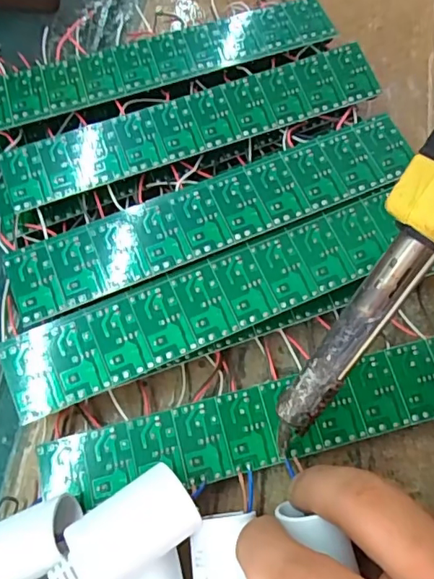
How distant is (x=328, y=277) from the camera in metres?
0.240

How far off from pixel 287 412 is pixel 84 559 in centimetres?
8.9

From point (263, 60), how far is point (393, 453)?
0.218 m

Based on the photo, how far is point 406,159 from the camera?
255 millimetres

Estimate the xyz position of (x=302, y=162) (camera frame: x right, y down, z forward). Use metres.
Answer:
(0.043, -0.064, 0.257)

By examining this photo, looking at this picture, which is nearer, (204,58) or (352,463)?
(352,463)

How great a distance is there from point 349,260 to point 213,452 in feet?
0.357

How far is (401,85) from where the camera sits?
314 mm

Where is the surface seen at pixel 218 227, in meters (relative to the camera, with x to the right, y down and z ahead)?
(0.001, -0.029, 0.245)

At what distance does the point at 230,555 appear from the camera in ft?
0.632

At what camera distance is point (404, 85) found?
1.031 ft

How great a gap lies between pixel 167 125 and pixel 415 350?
6.70 inches

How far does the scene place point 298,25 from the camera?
29.4cm

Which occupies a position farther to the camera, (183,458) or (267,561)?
(183,458)

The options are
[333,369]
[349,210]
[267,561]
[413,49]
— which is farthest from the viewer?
[413,49]

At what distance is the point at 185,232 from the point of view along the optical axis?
245mm

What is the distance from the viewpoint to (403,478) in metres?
0.229

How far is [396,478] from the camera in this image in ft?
0.753

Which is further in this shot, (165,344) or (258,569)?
(165,344)

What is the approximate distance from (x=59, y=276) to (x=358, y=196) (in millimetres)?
147

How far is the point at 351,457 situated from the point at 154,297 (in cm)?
11.7

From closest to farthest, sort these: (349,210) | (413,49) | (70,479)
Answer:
(70,479), (349,210), (413,49)

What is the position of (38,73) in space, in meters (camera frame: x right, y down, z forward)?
(-0.099, -0.120, 0.293)
